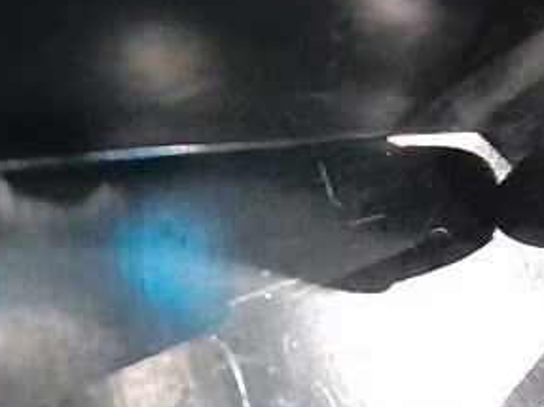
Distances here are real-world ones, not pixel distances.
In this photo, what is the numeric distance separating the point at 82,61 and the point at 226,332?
27 millimetres

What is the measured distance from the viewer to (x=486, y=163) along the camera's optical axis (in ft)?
0.359

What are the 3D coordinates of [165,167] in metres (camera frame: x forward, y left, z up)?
(0.062, 0.011, 0.004)

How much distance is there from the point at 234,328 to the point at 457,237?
2.36 inches

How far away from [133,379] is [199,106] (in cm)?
2.9

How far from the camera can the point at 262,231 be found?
71 mm

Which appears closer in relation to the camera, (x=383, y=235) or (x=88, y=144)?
(x=88, y=144)

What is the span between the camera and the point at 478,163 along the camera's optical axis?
0.364 feet

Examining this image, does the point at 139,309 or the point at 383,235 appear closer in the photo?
the point at 139,309

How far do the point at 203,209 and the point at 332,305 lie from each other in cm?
2.3

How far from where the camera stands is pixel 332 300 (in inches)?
2.94

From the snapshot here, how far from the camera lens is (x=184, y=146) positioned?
0.066 meters

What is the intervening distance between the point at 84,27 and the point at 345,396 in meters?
0.049

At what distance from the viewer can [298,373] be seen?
6.2 centimetres

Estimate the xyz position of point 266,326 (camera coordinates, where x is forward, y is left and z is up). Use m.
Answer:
(0.060, 0.001, -0.013)

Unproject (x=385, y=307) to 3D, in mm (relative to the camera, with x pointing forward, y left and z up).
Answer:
(82, -17, -15)

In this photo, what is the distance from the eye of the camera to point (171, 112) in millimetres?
58

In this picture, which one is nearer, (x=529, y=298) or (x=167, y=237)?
(x=167, y=237)

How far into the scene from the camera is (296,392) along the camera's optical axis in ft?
0.197

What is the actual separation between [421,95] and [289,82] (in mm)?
28

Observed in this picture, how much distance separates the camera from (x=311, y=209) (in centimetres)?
8.2
